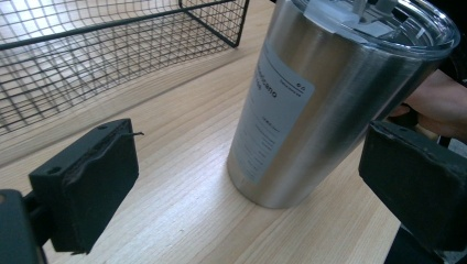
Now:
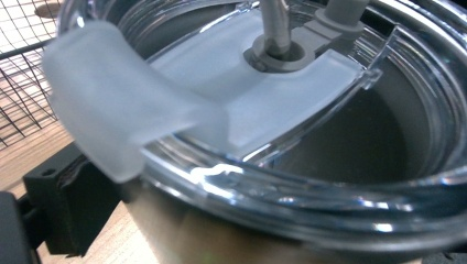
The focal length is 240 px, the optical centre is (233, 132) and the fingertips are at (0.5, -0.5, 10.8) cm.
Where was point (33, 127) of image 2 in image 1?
[137, 73]
